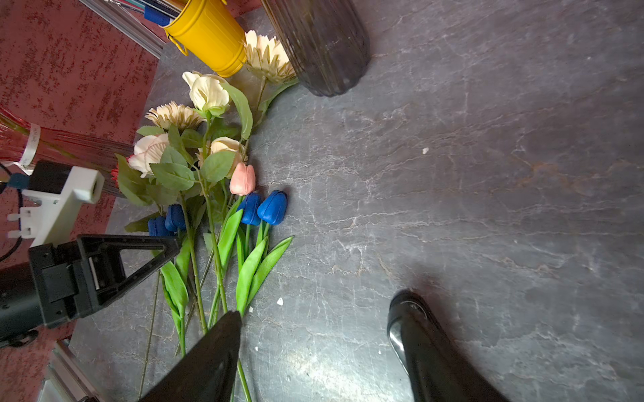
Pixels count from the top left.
**In the real world, how wide is the pink tulip at (242, 180)? Roughly is fine.**
3 cm

**At what distance from the camera does the stem at (182, 198) appear? Roughly is fine.**
Looks like 37 cm.

**For this image, determine the depth of the blue tulip at (271, 211). Roughly is fine.**
About 29 cm from the camera.

